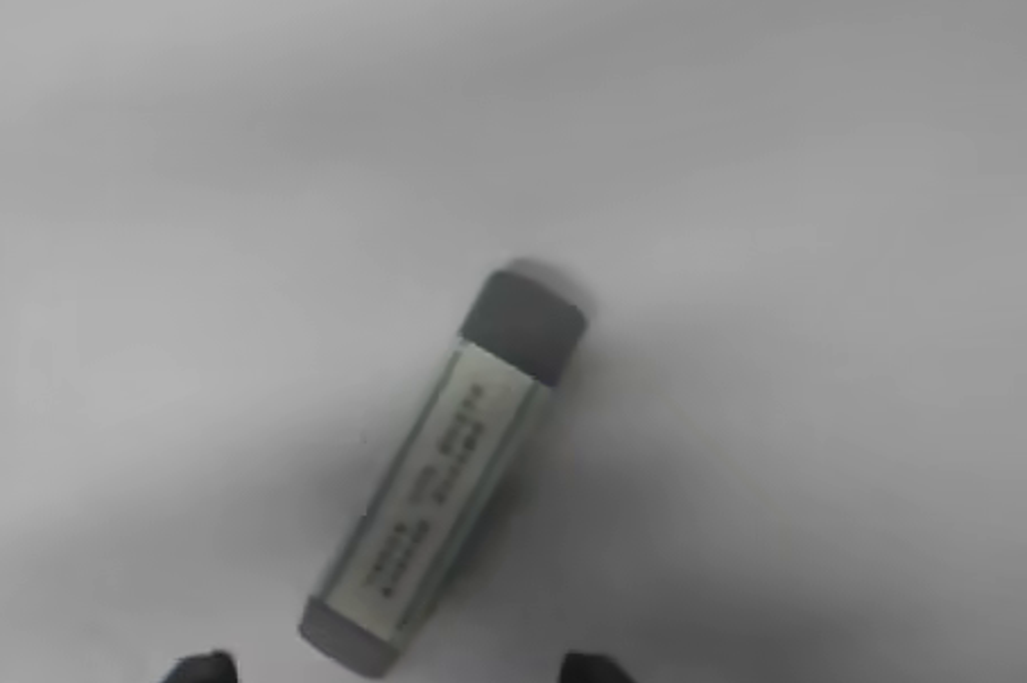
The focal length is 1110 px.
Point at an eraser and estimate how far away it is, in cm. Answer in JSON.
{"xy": [444, 469], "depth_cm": 15.2}
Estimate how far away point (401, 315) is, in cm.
16.4
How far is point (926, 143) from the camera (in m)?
0.15
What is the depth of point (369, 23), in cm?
16.1
